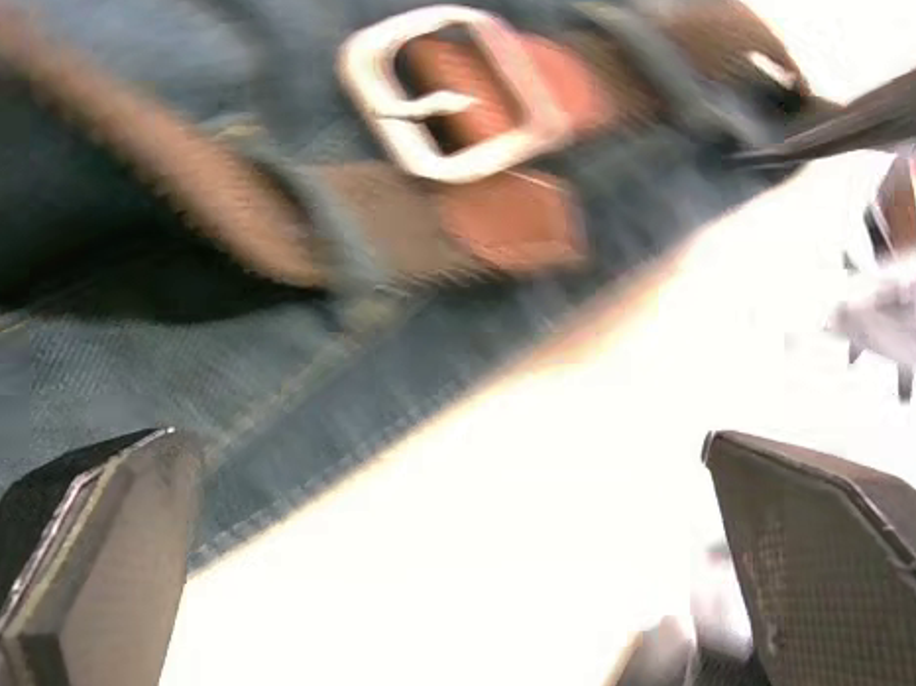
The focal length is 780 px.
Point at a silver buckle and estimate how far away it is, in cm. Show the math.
Position in the image: (364, 61)
Edge pixels: (403, 13), (498, 172)
Size in the image = √((498 − 403)² + (172 − 13)²) = 185 px
Real size ≈ 4.5 cm
Distance = focal length × real size / size in the image = 780 × 4.5 / 185 = 19.0 cm
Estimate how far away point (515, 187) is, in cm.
18.8
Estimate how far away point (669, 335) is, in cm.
25.8
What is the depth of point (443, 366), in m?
0.19
